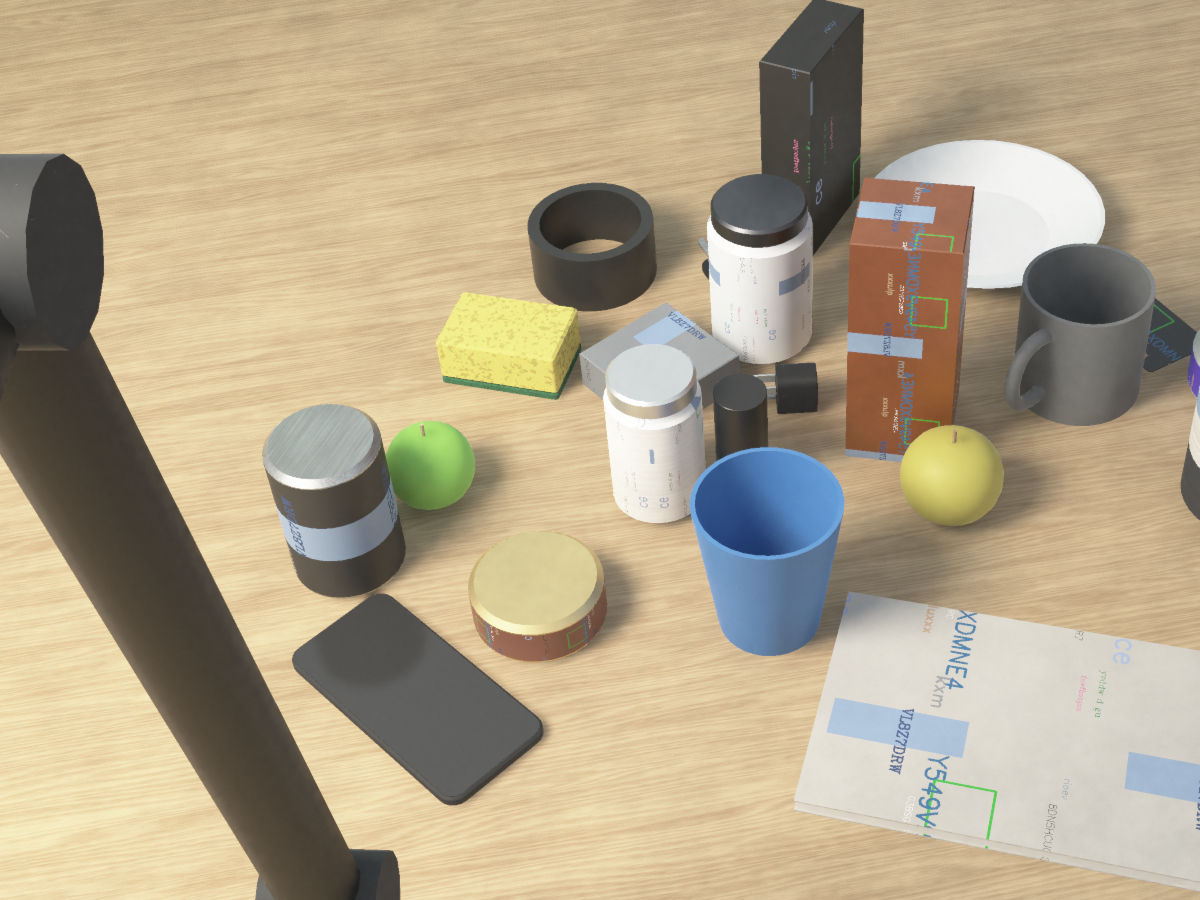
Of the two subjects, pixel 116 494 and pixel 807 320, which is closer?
pixel 116 494

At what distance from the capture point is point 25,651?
119.9 cm

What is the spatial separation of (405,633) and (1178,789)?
1.538 ft

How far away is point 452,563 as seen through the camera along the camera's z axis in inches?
48.16

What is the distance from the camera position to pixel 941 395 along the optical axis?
120.4 centimetres

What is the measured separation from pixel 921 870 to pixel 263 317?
0.665 meters

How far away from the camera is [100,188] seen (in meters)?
1.549

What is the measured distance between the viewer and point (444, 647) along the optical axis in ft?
3.816

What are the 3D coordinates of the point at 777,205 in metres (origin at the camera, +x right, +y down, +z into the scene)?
(0.120, -0.165, 1.265)

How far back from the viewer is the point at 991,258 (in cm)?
139.1

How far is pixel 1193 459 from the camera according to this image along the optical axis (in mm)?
1183

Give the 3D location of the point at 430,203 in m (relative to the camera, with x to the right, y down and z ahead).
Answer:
(-0.136, -0.197, 1.499)

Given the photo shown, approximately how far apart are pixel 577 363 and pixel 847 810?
1.402ft

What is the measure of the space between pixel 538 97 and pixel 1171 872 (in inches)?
34.02

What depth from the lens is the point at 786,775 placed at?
3.563ft

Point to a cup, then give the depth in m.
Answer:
(768, 522), 1.161 m

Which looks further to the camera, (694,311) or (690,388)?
(694,311)

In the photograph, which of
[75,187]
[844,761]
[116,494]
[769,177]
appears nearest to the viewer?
[75,187]
